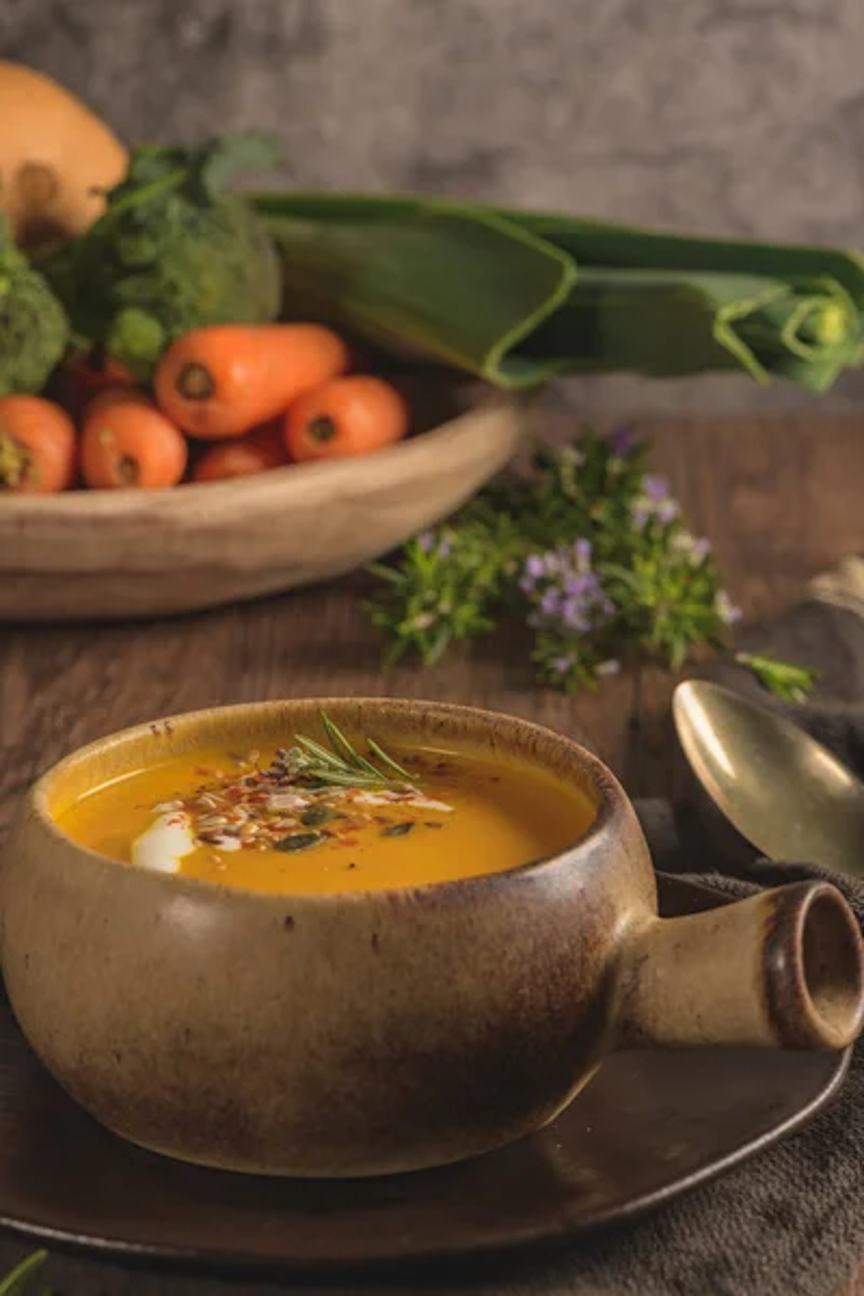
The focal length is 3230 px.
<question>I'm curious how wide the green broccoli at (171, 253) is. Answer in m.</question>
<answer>~0.098 m.</answer>
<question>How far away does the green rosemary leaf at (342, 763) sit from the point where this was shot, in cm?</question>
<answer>~73.2 cm.</answer>
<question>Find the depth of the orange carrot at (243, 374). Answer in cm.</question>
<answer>~114.0 cm.</answer>
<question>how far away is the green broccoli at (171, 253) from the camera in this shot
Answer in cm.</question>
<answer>~115.9 cm.</answer>
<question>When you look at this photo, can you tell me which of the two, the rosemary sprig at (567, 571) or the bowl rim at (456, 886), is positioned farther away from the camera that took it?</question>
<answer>The rosemary sprig.</answer>
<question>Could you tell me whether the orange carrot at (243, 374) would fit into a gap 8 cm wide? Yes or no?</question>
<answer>Yes.</answer>
